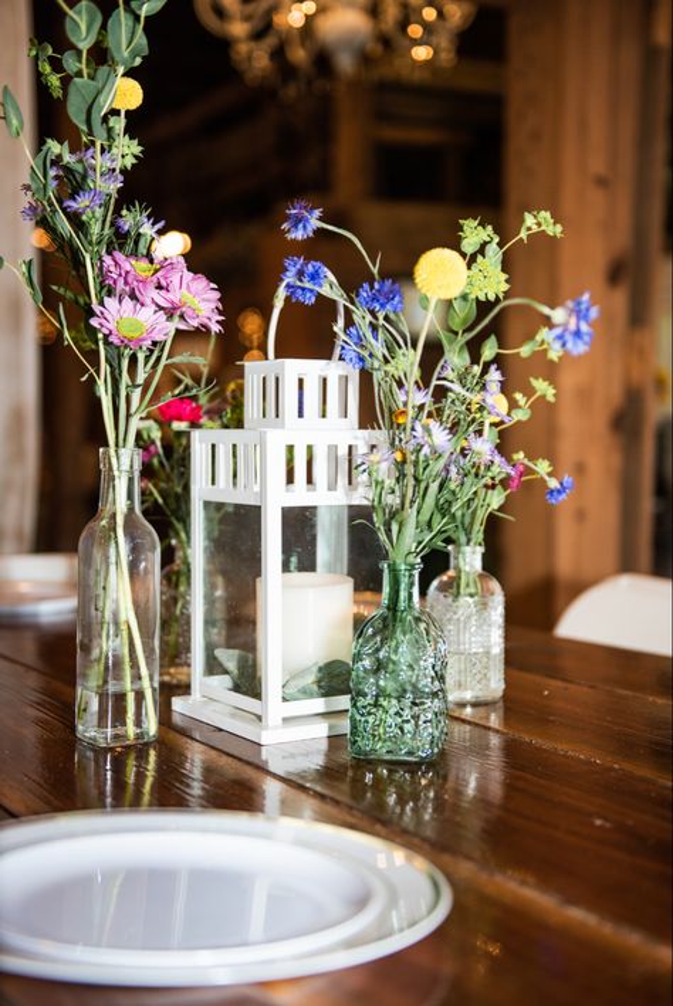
- For the green glass bottle vase located at <398, 676>, is its width over 0.04 meters? True or false?
- true
- Measure the white lantern located at <278, 555> for me, longest side. Use a full sentence.
- Measured along its longest side, the white lantern located at <278, 555> is about 0.28 meters.
- Work out how long the lantern metal frame is. Use a full sentence.
- The real-world length of the lantern metal frame comes to approximately 0.28 meters.
- how big is the green glass bottle vase located at <398, 676> lengthwise
Use a full sentence.
- Judging from the image, the green glass bottle vase located at <398, 676> is about 0.14 meters long.
- need width of the wildflower bouquet located at <460, 388>
Use a full sentence.
- The wildflower bouquet located at <460, 388> measures 0.22 meters across.
- Tell me how wide the white lantern located at <278, 555> is. Use a full sentence.
- The physical width of the white lantern located at <278, 555> comes out to 0.14 meters.
- Planning a pinch grasp on the lantern metal frame: how wide is it? Use a full sentence.
- The lantern metal frame is roughly 0.13 meters across.
